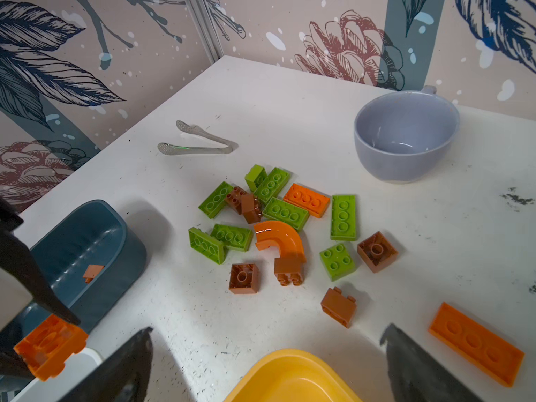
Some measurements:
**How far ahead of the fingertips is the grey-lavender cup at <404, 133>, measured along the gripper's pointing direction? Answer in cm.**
Around 29.2 centimeters.

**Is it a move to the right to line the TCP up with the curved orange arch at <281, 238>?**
Yep.

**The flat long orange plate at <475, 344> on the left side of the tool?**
Nope.

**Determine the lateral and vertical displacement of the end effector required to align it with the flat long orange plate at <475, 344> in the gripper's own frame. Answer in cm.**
Right by 19.0 centimeters, then down by 11.6 centimeters.

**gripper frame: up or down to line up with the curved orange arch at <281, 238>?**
Down.

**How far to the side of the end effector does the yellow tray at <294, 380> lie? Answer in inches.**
Right by 1.0 inches.

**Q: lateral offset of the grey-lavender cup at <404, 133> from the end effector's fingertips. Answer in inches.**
Right by 8.0 inches.

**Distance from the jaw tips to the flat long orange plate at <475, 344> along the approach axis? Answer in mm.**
Around 75 millimeters.

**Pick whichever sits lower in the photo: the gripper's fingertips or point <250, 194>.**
The gripper's fingertips.

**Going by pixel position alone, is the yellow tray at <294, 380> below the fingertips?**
Yep.

